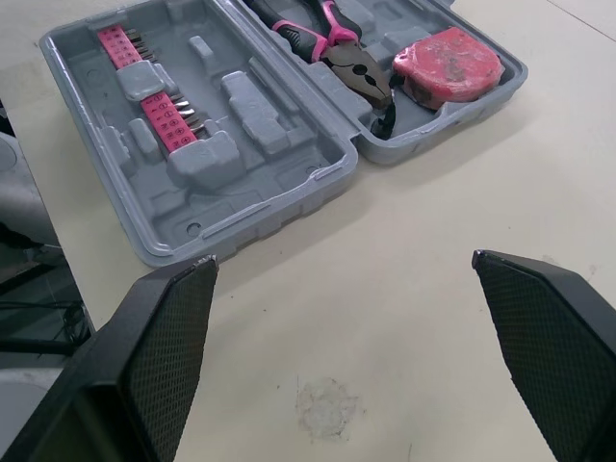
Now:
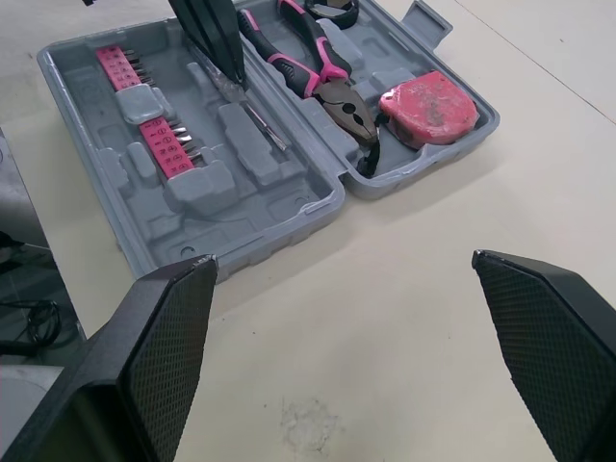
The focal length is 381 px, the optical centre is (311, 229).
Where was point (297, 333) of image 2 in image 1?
[312, 308]
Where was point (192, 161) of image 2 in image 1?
[195, 134]
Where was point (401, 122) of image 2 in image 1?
[418, 81]
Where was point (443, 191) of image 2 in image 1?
[468, 152]
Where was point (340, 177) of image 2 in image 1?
[352, 140]
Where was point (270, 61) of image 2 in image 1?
[275, 28]
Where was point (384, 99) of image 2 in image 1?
[398, 59]
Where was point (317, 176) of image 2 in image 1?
[327, 140]
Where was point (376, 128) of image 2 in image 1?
[391, 89]
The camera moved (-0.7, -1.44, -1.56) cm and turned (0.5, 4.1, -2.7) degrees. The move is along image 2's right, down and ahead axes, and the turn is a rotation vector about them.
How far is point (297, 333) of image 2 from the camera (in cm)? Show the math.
Same point in image 1: (312, 308)
Lens distortion: small
With the camera's turn undone = (312, 308) rotated by (-0.5, -4.1, 2.7) degrees = (281, 311)
Shift in y = 311 − 333 = -22 px
Pixels from centre = 311 − 229 = 82 px
Depth = (focal length × move down − pixels from centre × move ahead) ÷ shift = (381 × (-1.44) − 82 × (-1.56)) ÷ (-22) = (-548.64 − (-127.92)) ÷ (-22) = -420.72 ÷ (-22) = 19.1 cm
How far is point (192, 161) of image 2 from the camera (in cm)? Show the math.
Same point in image 1: (195, 134)
Lens distortion: small
With the camera's turn undone = (195, 134) rotated by (-0.5, -4.1, 2.7) degrees = (169, 129)
Shift in y = 129 − 161 = -32 px
Pixels from centre = 129 − 229 = -100 px
Depth = (focal length × move down − pixels from centre × move ahead) ÷ shift = (381 × (-1.44) − (-100) × (-1.56)) ÷ (-32) = (-548.64 − 156) ÷ (-32) = -704.64 ÷ (-32) = 22.0 cm
